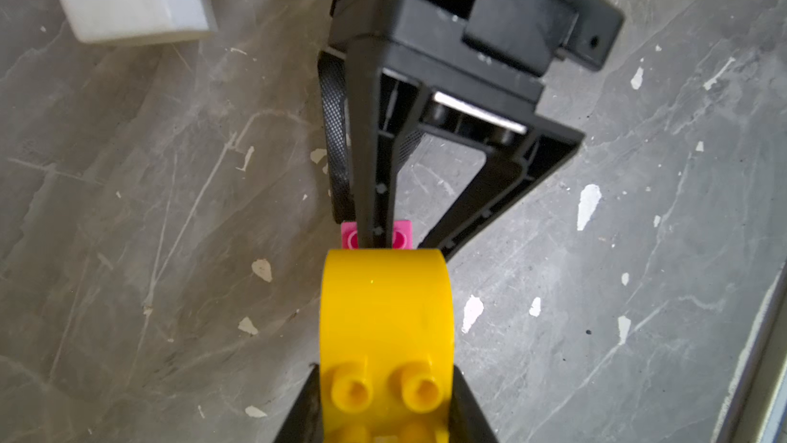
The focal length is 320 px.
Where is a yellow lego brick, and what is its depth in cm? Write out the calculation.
Pixel: (386, 338)
Edges: (321, 365), (452, 365)
Size in the image = 452 - 321 = 131 px
Actual size: about 3.0 cm
Distance from the camera = focal length * actual size / size in the image = 320 * 3.0 / 131 = 7.3 cm
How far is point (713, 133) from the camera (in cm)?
19.5
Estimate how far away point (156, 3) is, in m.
0.086
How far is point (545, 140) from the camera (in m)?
0.104
